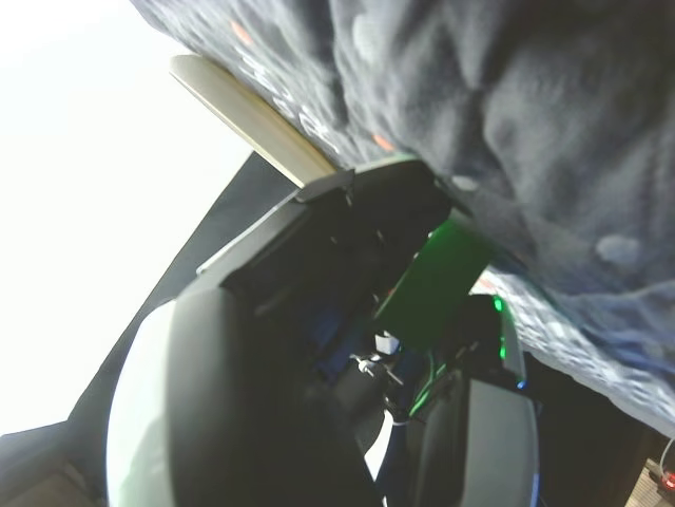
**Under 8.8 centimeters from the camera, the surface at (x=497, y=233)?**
No.

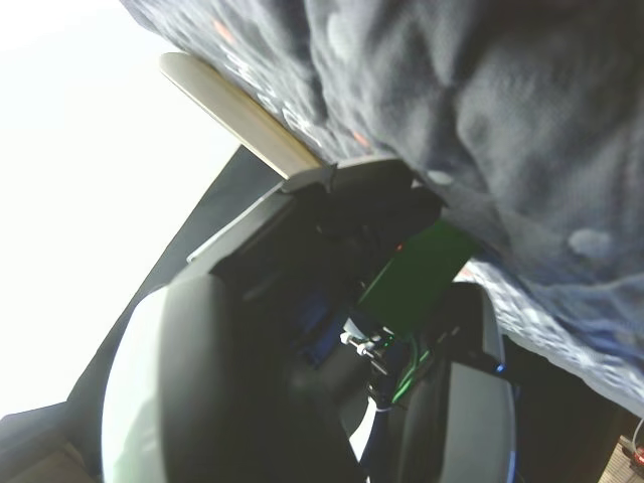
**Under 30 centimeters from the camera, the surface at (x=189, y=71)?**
Yes.

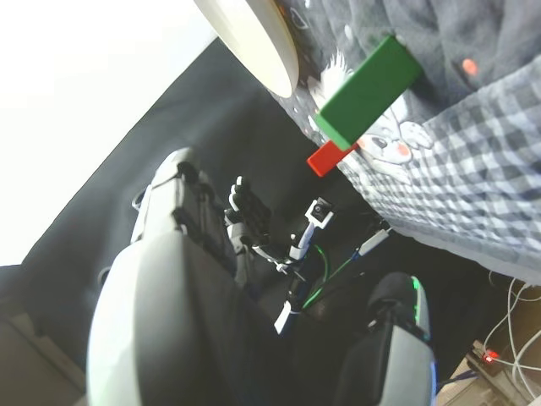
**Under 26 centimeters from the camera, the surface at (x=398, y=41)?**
Yes.

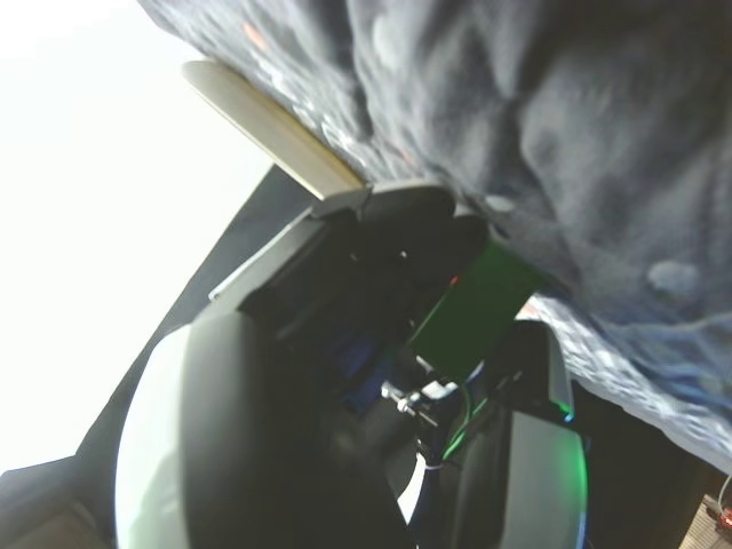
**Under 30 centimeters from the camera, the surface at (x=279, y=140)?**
Yes.

